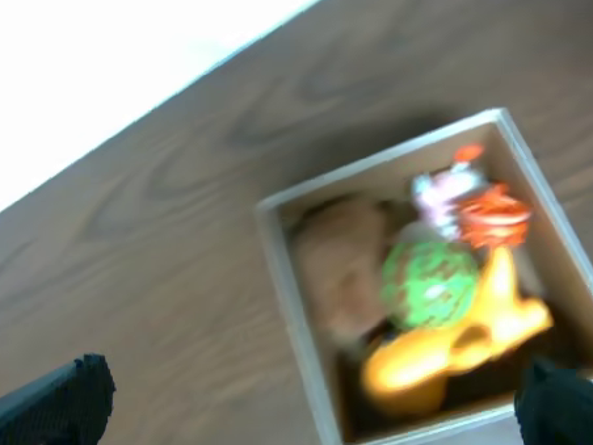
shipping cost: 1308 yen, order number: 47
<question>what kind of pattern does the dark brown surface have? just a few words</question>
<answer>wood grain</answer>
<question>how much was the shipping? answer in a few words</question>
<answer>1308 yen</answer>
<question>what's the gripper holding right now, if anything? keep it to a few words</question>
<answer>nothing, it's empty</answer>
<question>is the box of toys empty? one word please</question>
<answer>no</answer>
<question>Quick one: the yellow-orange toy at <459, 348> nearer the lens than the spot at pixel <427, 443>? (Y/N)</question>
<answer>Y</answer>
